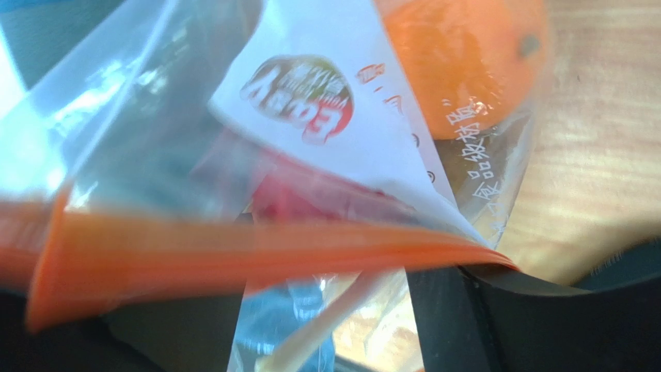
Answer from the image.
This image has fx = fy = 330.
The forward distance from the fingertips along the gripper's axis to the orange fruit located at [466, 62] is 9.3 cm.
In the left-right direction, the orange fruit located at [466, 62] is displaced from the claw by 8.1 cm to the right.
